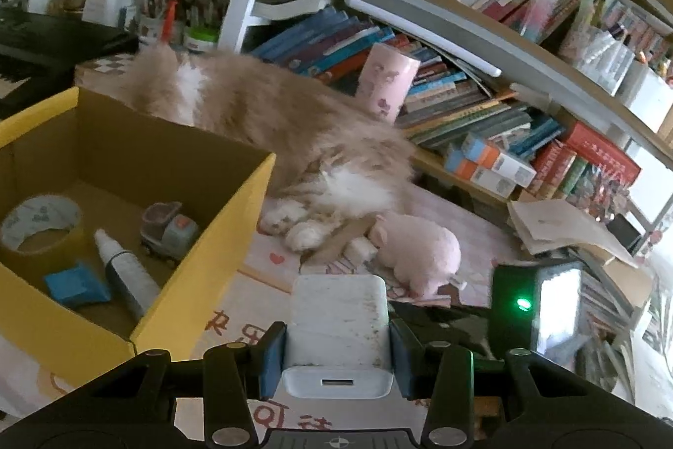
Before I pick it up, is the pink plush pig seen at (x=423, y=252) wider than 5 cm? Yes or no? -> yes
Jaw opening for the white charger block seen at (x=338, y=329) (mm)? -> 35 mm
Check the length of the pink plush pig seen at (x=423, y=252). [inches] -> 4 in
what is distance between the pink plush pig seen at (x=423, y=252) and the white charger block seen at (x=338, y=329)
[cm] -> 28 cm
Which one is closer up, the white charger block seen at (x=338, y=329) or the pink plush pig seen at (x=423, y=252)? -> the white charger block
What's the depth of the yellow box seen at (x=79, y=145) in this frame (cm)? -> 33 cm
